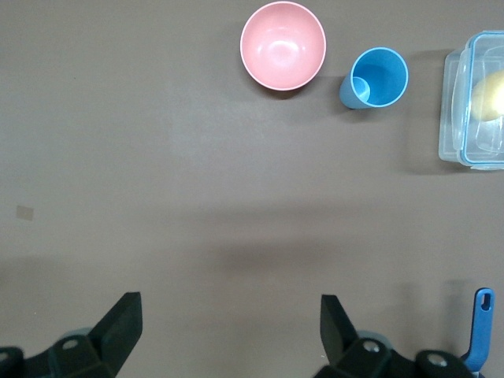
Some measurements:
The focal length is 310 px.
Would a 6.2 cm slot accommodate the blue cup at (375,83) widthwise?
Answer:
Nope.
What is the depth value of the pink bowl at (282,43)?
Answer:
51.6 cm.
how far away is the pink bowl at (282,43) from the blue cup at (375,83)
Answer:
17.1 cm.
